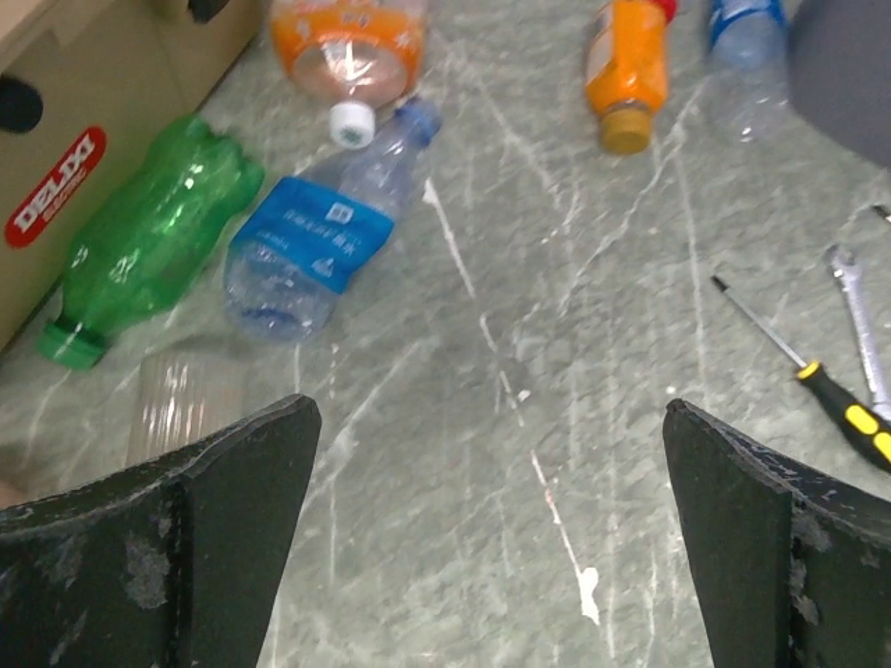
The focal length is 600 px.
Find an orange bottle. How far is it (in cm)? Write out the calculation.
Pixel: (627, 52)
Endpoints: (586, 71), (666, 79)
Size in the image = √((666 − 586)² + (79 − 71)²) = 80 px
Physical size ≈ 6.5 cm
Depth = focal length × physical size ÷ size in the image = 600 × 6.5 ÷ 80 = 48.8 cm
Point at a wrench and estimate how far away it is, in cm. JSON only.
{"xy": [841, 260], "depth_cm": 51.9}
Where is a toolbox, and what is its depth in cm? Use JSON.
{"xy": [61, 77], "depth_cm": 27.9}
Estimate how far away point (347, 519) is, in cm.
35.9
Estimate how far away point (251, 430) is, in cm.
11.4
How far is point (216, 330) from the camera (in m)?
0.376
